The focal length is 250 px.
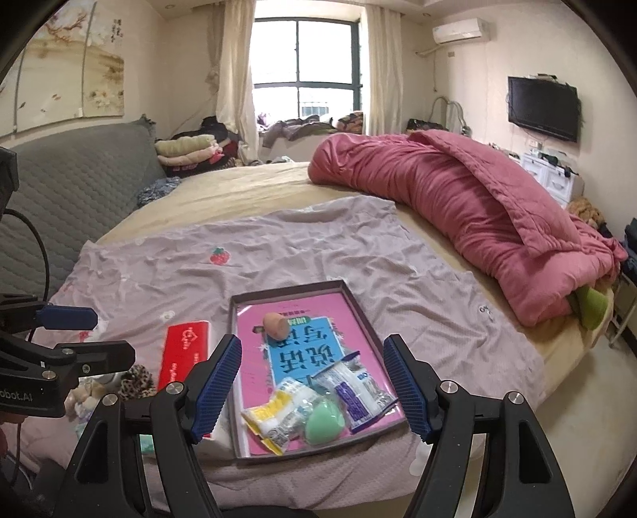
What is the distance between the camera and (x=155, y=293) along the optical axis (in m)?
0.501

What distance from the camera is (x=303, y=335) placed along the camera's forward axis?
0.405 m

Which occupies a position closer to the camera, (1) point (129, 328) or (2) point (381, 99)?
(1) point (129, 328)

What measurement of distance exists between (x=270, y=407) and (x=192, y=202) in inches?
42.91

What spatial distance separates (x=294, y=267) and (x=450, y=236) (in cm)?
47.5

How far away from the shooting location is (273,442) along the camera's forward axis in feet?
0.771

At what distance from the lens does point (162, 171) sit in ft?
5.240

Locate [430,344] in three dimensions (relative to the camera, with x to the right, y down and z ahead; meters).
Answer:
(0.191, 0.120, 0.363)

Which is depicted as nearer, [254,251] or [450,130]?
[254,251]

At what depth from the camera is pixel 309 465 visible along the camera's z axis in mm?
225

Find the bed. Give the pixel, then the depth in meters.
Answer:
[239, 191], 1.153 meters

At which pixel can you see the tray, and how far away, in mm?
(360, 315), 416 mm

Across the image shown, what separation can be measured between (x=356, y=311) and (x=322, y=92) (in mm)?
3770

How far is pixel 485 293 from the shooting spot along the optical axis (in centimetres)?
46.8

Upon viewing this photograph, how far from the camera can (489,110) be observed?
5.524 feet

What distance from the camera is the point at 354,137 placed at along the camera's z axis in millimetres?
1115

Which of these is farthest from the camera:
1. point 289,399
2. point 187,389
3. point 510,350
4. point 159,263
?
point 159,263

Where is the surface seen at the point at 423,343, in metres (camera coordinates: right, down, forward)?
(0.180, 0.117, 0.368)

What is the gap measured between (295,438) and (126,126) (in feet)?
6.630
